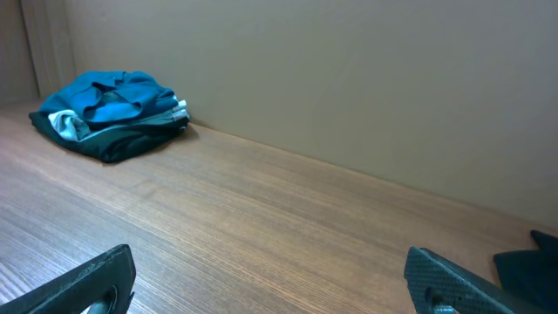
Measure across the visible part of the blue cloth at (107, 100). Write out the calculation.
Physical size ≈ 27.1 cm
Edges: (46, 100), (176, 100)
Apparent size = 176 - 46 = 130 px
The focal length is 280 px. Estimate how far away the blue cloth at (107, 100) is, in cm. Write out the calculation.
Depth = focal length · physical size / apparent size = 280 · 27.1 / 130 = 58.4 cm
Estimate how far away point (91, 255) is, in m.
0.327
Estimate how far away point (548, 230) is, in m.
0.495
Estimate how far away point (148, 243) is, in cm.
35.6
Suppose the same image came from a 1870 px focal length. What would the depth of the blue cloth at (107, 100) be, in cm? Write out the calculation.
Depth = focal length · physical size / apparent size = 1870 · 27.1 / 130 = 389.8 cm
